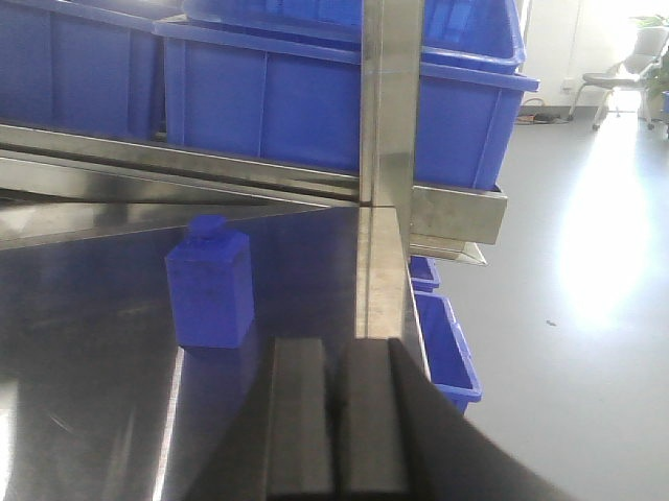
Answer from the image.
The range offset of the spot at (466, 305) beyond the shelf near (389, 157) is 126.1 centimetres.
distance from the shelf near (389, 157) to the spot at (65, 282) is roughly 35.4 centimetres
From the viewpoint of this photo, the spot at (156, 432) is 28.8 centimetres away.
Comparing how far the spot at (171, 262) and the spot at (563, 435) are from the camera, the nearer is the spot at (171, 262).
Ranking the spot at (65, 282) and the spot at (119, 423) by depth, the farther comes out as the spot at (65, 282).
